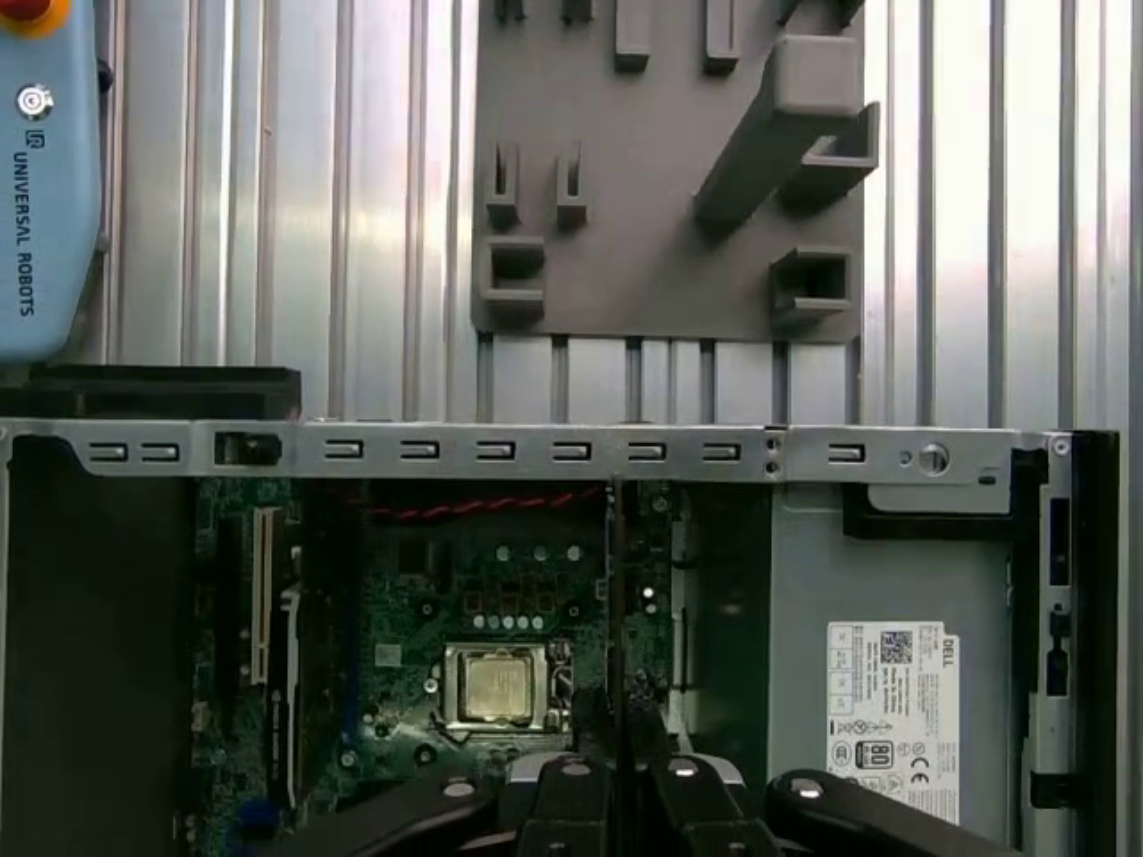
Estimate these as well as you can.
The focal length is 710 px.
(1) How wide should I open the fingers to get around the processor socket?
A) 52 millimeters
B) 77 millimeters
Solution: A
